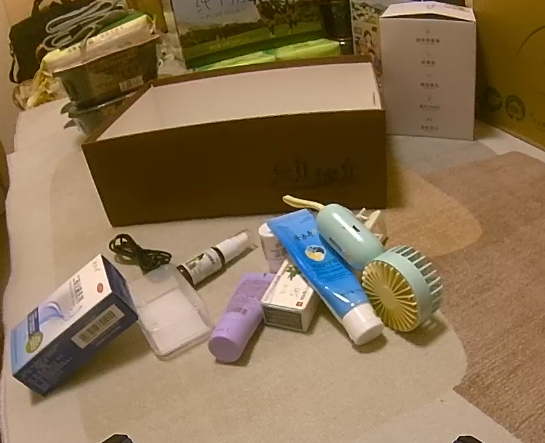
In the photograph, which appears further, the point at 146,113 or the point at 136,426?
the point at 146,113

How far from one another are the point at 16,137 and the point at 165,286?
876mm

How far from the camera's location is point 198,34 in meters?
0.823

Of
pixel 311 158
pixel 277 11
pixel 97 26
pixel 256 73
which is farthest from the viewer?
pixel 97 26

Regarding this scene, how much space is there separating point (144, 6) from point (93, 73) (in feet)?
3.244

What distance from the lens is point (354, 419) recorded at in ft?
1.016

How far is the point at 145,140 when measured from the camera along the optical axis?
1.699 ft

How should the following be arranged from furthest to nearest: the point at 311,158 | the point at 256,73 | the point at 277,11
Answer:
the point at 277,11
the point at 256,73
the point at 311,158

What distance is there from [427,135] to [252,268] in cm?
36.8

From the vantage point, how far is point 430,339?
362 millimetres

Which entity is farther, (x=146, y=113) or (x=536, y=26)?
(x=146, y=113)

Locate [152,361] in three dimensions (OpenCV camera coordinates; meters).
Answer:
(-0.104, 0.116, 0.387)

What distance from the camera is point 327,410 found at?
32.0 cm

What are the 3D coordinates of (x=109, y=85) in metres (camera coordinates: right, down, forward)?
(-0.294, -0.258, 0.821)

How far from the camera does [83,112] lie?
82.2cm

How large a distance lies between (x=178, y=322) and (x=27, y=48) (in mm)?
1595

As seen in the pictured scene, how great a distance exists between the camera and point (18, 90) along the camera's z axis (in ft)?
5.188

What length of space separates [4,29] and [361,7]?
1482mm

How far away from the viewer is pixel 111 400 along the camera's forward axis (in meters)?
0.357

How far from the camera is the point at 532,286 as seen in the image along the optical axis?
393 millimetres

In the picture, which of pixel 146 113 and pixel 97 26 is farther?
pixel 97 26

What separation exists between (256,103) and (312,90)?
0.287 feet

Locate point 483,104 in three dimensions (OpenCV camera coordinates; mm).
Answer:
(334, -202, 711)
